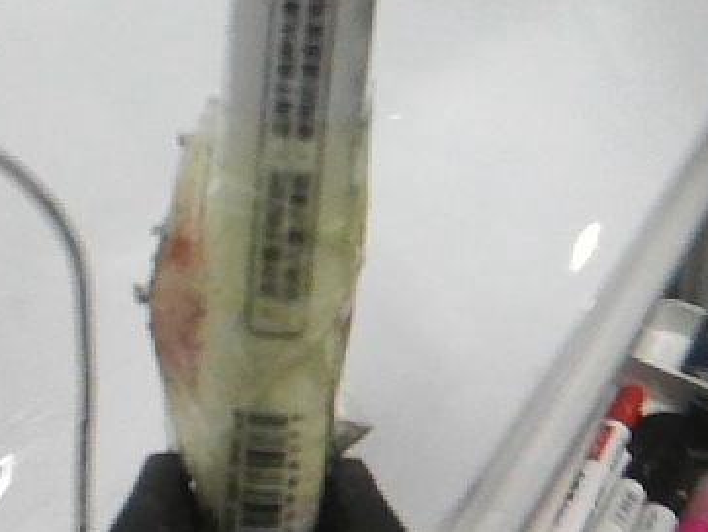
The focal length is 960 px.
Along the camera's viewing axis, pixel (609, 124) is 391mm out.
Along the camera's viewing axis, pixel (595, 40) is 405mm out.
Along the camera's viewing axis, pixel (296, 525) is 101mm out.
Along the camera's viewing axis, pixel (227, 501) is 102mm out.
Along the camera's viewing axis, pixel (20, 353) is 202mm out.
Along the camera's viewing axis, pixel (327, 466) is 108mm out.
